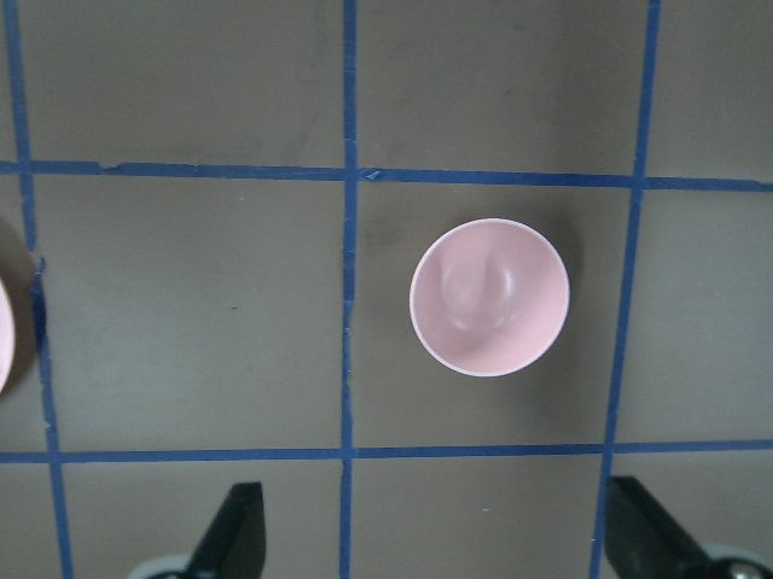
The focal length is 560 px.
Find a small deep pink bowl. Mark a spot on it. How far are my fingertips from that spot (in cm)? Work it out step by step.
Where the fingertips would meet: at (430, 493), depth ≈ 16.0 cm
Small deep pink bowl: at (489, 298), depth ≈ 46.4 cm
Forward = object depth − fingertip depth = 46.4 − 16.0 = 30.4 cm
Right of the fingertips ≈ 7.2 cm
Down from the fingertips ≈ -5.2 cm
Straight-line distance = √(forward² + right² + down²) = √(30.4² + 7.2² + (-5.2)²) = 31.7 cm
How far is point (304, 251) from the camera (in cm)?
44.6
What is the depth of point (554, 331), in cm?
42.6
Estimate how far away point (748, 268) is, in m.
0.479
